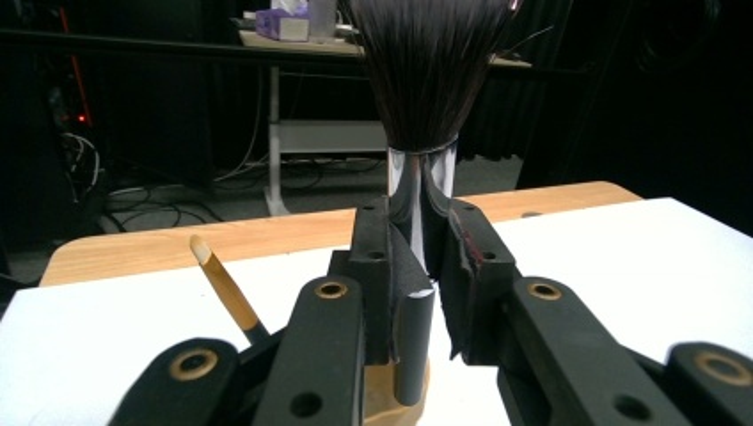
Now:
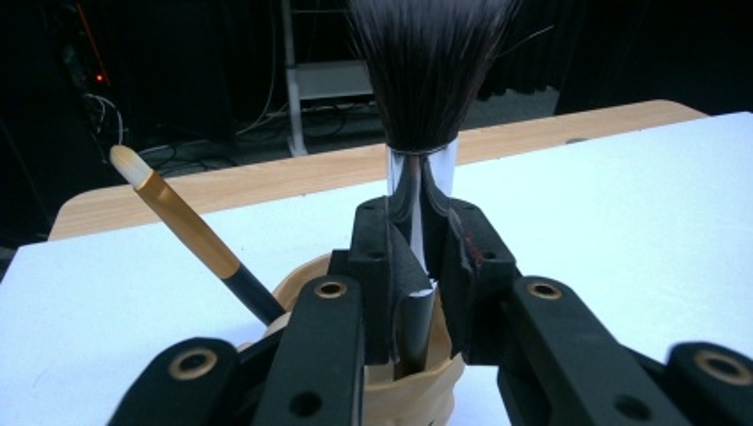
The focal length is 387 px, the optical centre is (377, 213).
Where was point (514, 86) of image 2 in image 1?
[482, 152]
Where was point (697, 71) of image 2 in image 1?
[638, 154]
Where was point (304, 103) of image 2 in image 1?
[284, 156]
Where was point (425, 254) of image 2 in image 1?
moved
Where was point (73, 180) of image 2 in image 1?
[39, 217]
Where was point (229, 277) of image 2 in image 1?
[250, 329]
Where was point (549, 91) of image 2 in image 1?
[514, 159]
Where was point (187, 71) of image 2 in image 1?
[172, 119]
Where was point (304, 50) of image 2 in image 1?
[288, 107]
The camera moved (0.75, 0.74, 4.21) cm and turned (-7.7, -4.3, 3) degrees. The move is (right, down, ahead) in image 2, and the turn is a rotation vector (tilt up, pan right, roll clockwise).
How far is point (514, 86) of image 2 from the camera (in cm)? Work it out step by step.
Match in image 1: (482, 152)
Lens distortion: small
Corrected for the turn = (482, 152) rotated by (7.7, 4.3, -3) degrees = (513, 88)
Shift in y = 88 - 86 = 2 px, too small to triangulate
Estimated depth ≈ 236.0 cm
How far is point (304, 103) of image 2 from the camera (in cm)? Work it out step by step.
Match in image 1: (284, 156)
Lens distortion: small
Corrected for the turn = (284, 156) rotated by (7.7, 4.3, -3) degrees = (308, 107)
Shift in x = 308 - 304 = 4 px, too small to triangulate
Estimated depth ≈ 192.7 cm
